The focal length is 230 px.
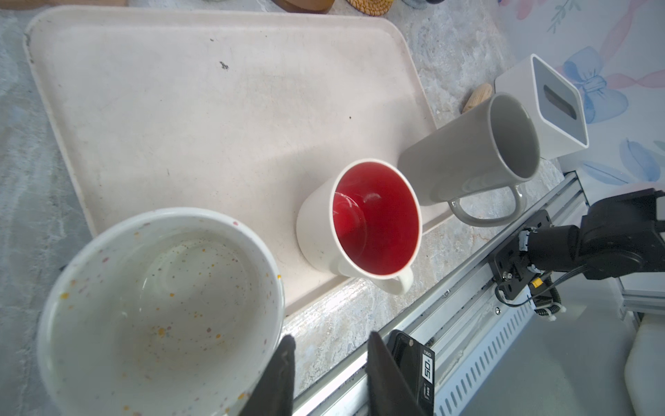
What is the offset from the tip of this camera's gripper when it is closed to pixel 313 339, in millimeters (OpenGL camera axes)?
(-13, -61, -128)

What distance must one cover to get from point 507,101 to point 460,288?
21.9 centimetres

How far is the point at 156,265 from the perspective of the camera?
6.94 inches

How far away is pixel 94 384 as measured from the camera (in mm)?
98

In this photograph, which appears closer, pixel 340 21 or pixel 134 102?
pixel 134 102

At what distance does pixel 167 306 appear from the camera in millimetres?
175

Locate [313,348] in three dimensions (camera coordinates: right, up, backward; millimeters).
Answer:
(-13, -119, -221)

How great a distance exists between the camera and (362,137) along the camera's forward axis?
0.283 m

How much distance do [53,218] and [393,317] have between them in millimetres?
302

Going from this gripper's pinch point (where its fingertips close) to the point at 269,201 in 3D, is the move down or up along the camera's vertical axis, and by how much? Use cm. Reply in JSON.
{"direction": "up", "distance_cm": 6.1}

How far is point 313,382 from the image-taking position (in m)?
0.216

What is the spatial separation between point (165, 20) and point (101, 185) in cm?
14.7

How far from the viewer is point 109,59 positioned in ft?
0.609

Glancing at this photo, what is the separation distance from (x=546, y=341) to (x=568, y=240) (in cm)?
16.4

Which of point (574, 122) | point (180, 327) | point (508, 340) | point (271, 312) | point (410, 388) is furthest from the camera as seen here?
point (574, 122)

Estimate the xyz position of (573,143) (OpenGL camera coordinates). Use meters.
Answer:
(0.445, 0.119, -0.422)

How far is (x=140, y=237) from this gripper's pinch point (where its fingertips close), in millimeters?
103

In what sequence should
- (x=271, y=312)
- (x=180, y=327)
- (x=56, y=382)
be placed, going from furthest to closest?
(x=180, y=327) → (x=271, y=312) → (x=56, y=382)

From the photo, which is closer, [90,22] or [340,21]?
[90,22]

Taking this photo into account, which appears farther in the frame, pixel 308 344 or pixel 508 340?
pixel 508 340

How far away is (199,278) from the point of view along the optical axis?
0.185 meters

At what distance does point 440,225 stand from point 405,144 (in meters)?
0.115

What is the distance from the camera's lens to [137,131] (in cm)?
18.6

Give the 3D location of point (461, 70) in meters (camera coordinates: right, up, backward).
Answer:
(0.234, 0.232, -0.407)

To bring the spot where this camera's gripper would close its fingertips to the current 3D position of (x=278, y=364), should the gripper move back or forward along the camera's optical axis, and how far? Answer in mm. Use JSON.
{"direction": "back", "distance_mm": 17}

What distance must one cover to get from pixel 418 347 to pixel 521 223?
0.324m

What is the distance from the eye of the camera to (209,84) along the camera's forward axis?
0.216 meters
